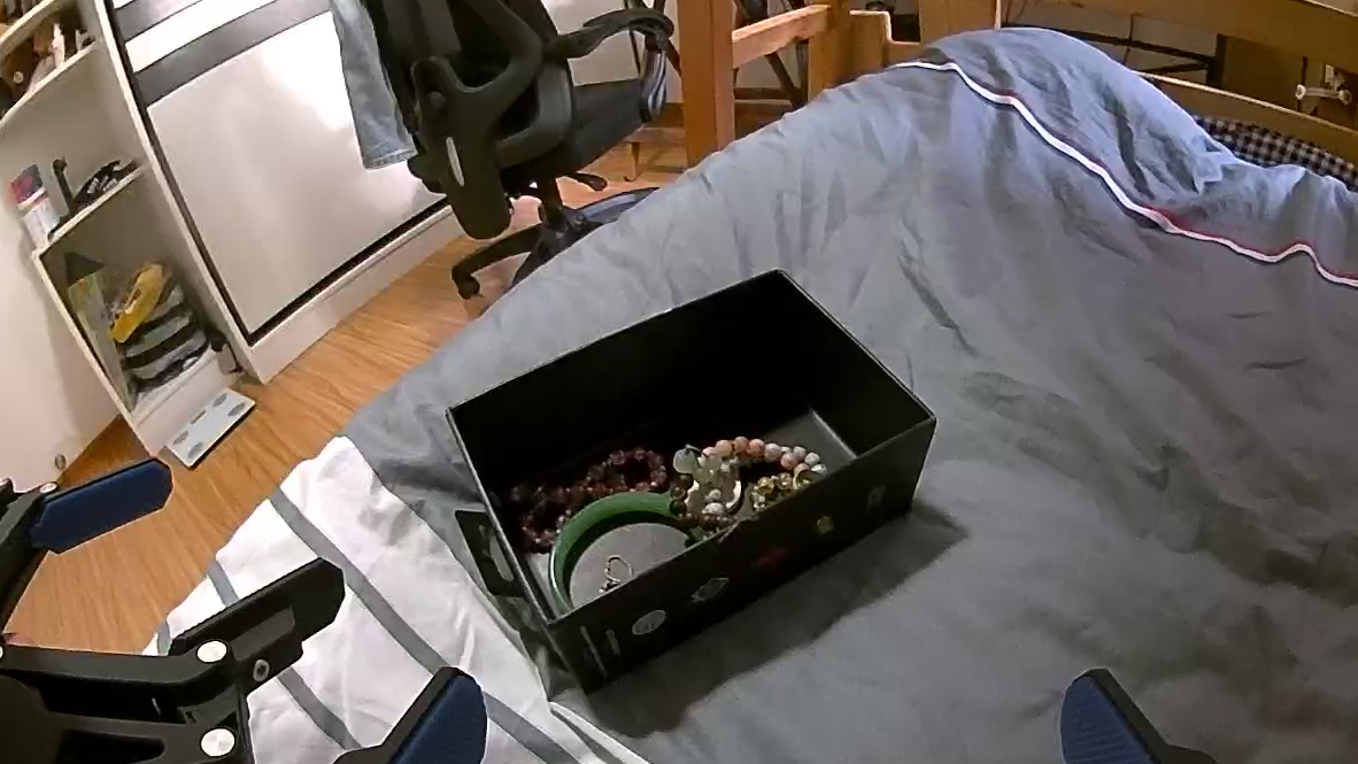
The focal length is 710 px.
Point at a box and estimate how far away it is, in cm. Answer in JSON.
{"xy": [748, 361], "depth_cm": 36.1}
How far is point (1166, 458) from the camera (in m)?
0.311
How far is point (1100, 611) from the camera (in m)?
0.270
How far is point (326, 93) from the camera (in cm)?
146.4
